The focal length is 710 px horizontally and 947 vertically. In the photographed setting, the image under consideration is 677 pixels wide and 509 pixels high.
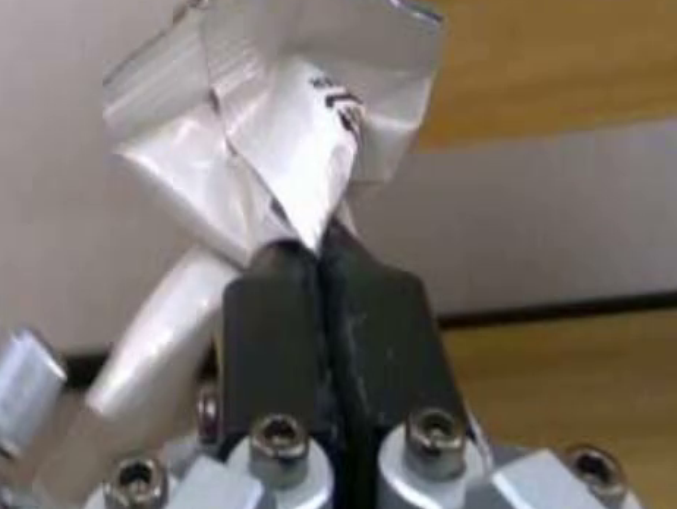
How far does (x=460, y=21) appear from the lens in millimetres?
451

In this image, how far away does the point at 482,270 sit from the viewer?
41.66 inches

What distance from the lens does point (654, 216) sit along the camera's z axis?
1.039m

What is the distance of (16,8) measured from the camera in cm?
92.3

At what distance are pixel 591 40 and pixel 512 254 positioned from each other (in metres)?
0.607

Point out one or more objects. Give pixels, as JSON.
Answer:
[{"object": "silver wrapper", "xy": [273, 112]}]

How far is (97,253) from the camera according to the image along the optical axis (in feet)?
3.412

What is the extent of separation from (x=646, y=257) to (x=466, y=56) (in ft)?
2.290

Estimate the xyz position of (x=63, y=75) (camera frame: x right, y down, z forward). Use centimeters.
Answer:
(-38.5, -18.8, 95.4)

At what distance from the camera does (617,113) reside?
1.540ft

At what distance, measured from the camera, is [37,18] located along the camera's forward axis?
3.045 feet

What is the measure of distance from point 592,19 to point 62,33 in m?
0.727

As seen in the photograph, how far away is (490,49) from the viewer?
0.460 meters

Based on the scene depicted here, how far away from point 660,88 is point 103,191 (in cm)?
76.4

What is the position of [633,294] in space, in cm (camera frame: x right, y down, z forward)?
(41.2, 4.2, 107.1)
